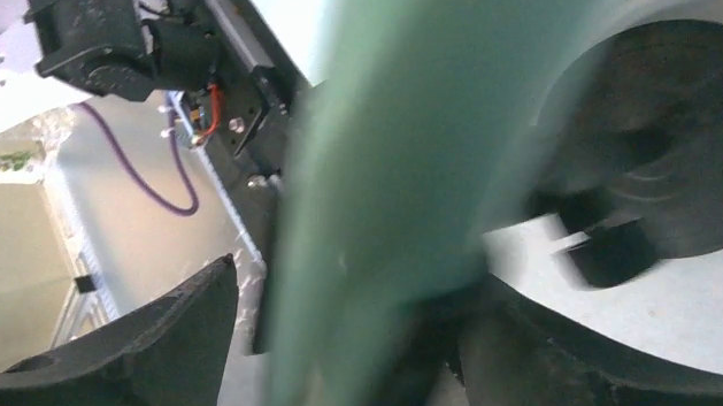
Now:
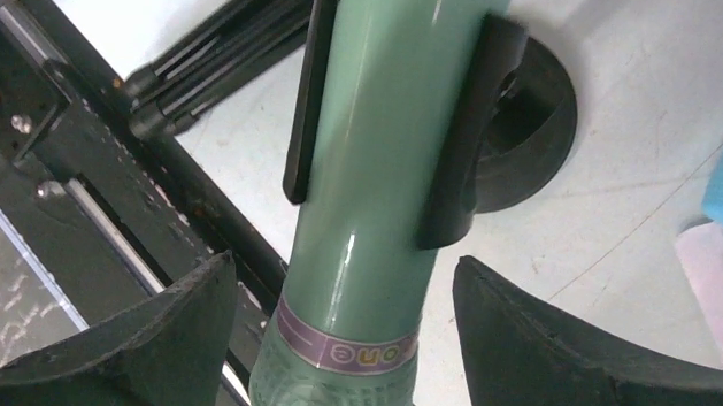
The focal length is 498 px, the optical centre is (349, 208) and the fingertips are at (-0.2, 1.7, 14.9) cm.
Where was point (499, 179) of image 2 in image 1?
[691, 218]
